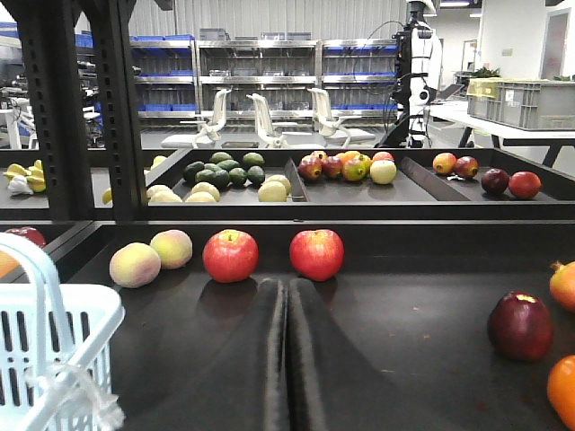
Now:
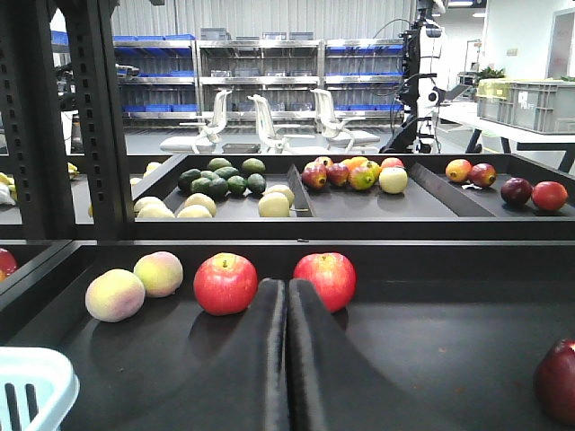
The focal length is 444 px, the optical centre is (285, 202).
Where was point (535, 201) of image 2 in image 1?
[512, 190]
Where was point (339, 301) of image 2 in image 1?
[328, 269]
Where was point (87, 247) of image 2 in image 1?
[107, 226]
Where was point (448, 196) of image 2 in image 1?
[433, 186]
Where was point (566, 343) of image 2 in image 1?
[513, 294]
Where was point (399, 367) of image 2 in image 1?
[378, 320]
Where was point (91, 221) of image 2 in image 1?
[108, 205]
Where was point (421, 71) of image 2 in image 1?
[413, 71]
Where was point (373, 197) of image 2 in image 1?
[364, 188]
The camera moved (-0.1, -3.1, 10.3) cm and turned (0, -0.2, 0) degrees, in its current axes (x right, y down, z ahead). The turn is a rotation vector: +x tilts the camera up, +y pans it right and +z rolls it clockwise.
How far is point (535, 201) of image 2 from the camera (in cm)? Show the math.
In image 1: (512, 190)
Lens distortion: small
Corrected for the turn = (512, 190) rotated by (0, 0.2, 0) degrees = (514, 190)
Parallax in x = 514 − 535 = -21 px
Pixels from centre = 514 − 285 = 229 px
Depth = (focal length × move right − pixels from centre × move ahead) ÷ parallax = (444 × (-0.1) − 229 × 10.3) ÷ (-21) = (-44.4 − 2358.7) ÷ (-21) = -2403.1 ÷ (-21) = 114.4 cm
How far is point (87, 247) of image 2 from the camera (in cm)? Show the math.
In image 1: (107, 226)
Lens distortion: small
Corrected for the turn = (107, 226) rotated by (0, 0.2, 0) degrees = (109, 226)
Parallax in x = 109 − 87 = 22 px
Pixels from centre = 109 − 285 = -176 px
Depth = (focal length × move right − pixels from centre × move ahead) ÷ parallax = (444 × (-0.1) − (-176) × 10.3) ÷ 22 = (-44.4 − (-1812.8)) ÷ 22 = 1768.4 ÷ 22 = 80.4 cm
